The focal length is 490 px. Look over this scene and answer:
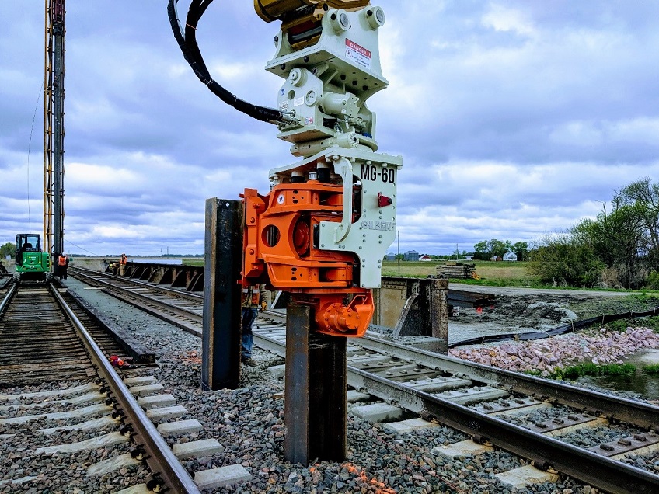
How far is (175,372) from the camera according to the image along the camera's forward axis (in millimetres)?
6481

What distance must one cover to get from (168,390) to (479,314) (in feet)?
42.0

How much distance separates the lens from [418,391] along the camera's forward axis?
17.0ft

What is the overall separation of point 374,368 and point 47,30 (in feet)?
153

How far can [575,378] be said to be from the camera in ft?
27.3

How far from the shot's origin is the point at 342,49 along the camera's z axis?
12.9 ft

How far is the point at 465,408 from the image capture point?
181 inches

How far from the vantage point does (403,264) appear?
233 feet

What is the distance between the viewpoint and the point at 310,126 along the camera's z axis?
3.84 m

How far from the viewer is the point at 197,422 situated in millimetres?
4563

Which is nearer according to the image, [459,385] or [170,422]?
[170,422]

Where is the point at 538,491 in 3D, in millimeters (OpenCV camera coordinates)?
(1488, 1743, 3504)

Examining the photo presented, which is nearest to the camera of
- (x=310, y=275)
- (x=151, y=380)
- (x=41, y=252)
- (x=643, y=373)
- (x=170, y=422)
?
(x=310, y=275)

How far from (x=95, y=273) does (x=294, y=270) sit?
42.5m

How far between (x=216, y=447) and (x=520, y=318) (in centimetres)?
1341

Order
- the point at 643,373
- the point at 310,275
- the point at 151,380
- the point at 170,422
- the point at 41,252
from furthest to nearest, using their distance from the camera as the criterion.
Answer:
the point at 41,252, the point at 643,373, the point at 151,380, the point at 170,422, the point at 310,275

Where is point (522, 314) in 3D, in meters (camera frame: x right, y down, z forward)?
(6.32, 2.20, 16.08)

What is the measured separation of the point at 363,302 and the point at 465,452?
1.59 m

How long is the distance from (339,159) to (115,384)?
384 cm

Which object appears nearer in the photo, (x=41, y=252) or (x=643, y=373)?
(x=643, y=373)

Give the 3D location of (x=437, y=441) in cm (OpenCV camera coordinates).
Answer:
(96, 172, 435)

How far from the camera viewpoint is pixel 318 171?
3.68 m
